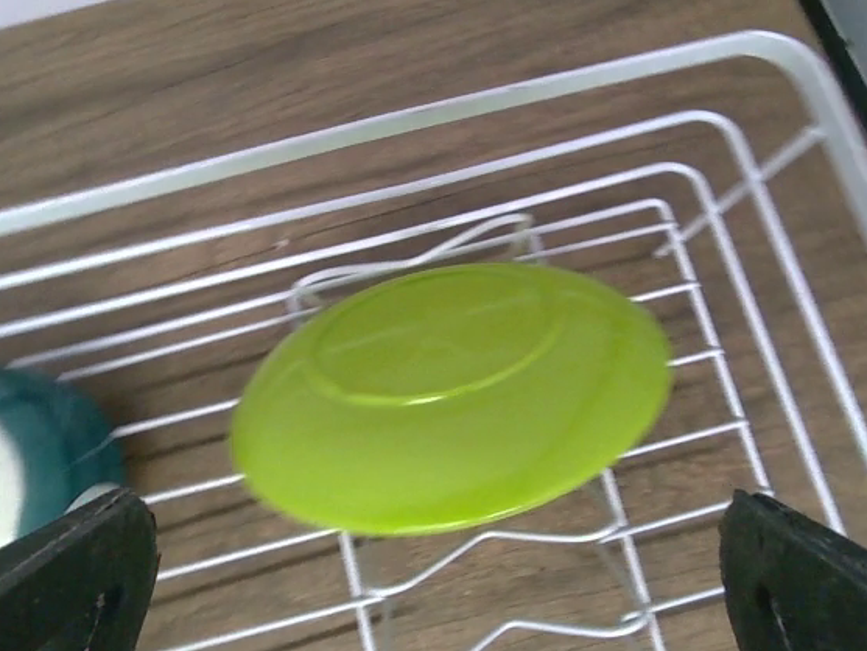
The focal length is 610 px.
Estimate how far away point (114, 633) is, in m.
0.084
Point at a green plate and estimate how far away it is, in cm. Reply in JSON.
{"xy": [459, 396], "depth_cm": 16.9}
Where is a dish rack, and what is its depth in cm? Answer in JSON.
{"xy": [540, 226], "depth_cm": 28.4}
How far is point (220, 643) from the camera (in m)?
0.257
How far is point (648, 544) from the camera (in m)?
0.264
